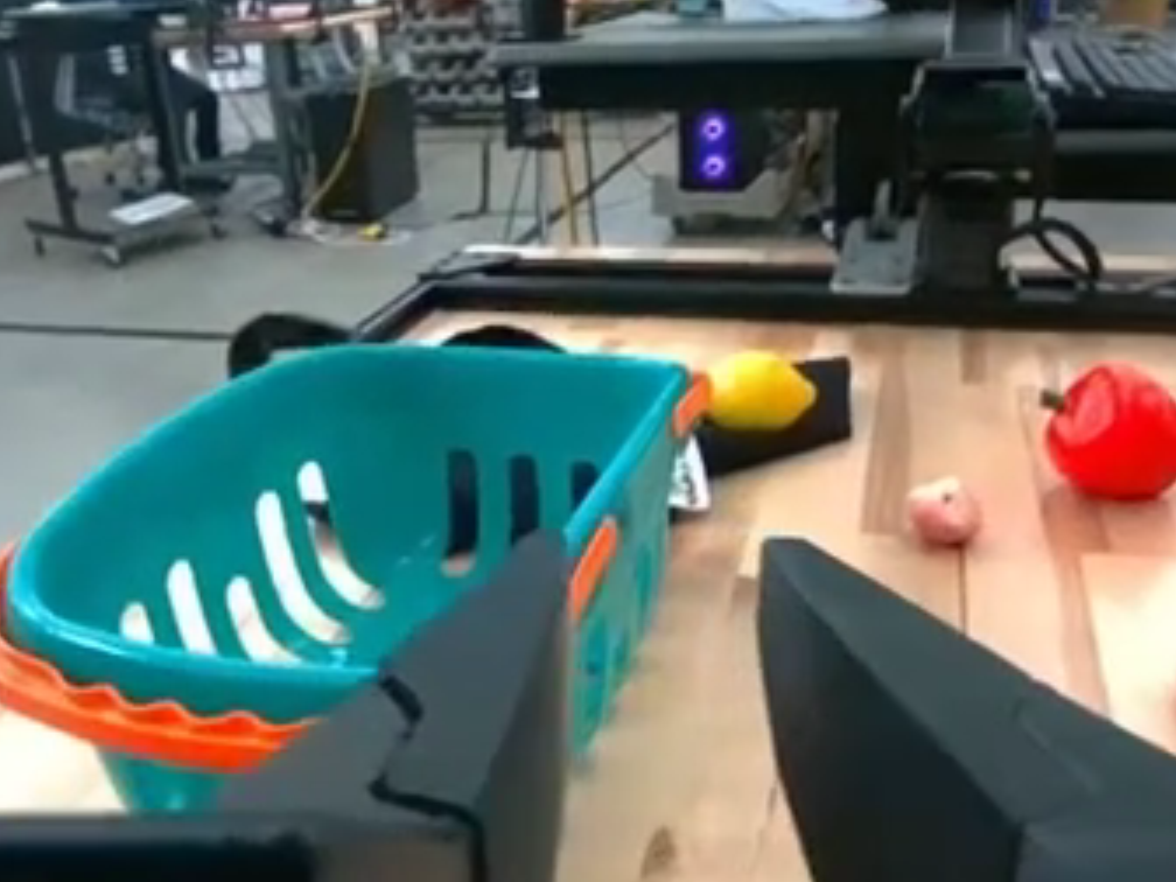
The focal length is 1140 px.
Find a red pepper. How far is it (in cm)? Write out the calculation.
Position in the image: (1118, 432)
Edge pixels: (1121, 365), (1121, 498)
Apparent size = 498 - 365 = 133 px
Real size ≈ 5.8 cm
Depth = focal length * real size / apparent size = 1140 * 5.8 / 133 = 49.7 cm
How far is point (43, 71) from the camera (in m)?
4.785
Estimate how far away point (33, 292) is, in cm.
416.8
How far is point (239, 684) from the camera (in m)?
0.240
